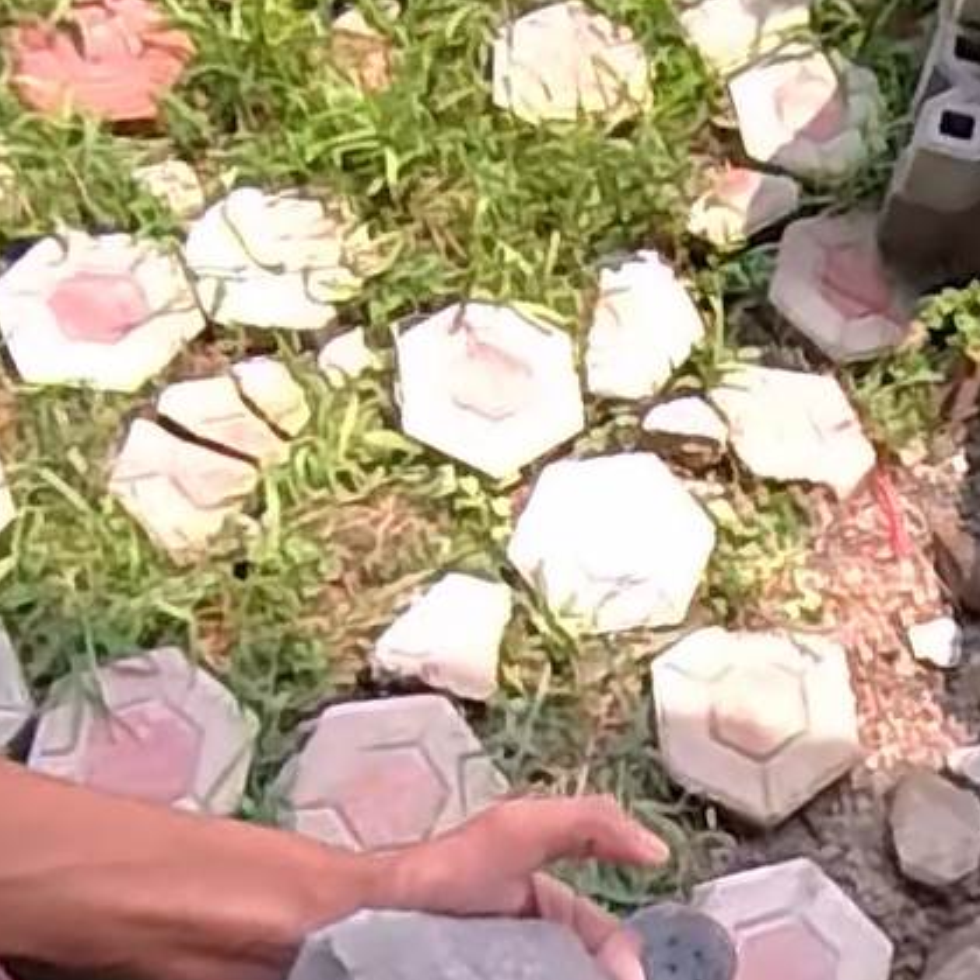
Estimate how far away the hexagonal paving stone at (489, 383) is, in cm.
163.6
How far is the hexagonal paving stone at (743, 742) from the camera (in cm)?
148.1
